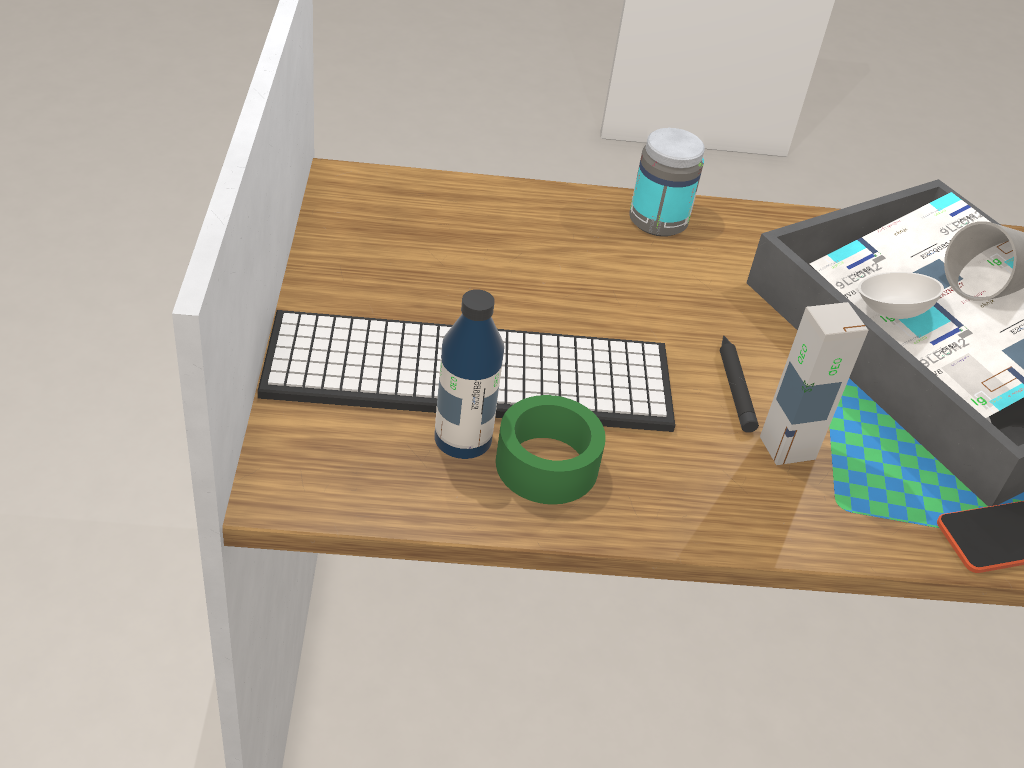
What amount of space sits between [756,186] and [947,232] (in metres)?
1.759

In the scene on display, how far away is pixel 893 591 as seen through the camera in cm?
115.8

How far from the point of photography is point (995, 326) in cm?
132.8

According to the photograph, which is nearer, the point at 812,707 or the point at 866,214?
the point at 866,214

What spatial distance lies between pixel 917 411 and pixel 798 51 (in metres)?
2.014

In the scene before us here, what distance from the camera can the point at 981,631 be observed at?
2162 millimetres

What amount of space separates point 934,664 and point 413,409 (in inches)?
50.96

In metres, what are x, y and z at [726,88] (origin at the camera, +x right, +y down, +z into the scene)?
(0.564, -0.776, 3.134)

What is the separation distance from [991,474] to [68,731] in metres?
1.398

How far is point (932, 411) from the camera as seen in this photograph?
125.5cm

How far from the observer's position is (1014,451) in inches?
46.49

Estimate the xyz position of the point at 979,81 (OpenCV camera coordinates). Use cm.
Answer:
(146.1, -94.5, 372.7)

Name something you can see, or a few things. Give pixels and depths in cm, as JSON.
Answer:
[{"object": "jar", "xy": [667, 181], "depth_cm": 144.9}, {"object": "marker", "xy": [738, 386], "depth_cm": 129.5}]

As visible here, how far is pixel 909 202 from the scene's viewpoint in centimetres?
151.3

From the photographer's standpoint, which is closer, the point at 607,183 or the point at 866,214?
the point at 866,214

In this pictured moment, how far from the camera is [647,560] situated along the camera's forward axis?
1131 millimetres

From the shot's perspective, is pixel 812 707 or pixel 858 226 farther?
pixel 812 707

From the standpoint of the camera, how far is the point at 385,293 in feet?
4.506
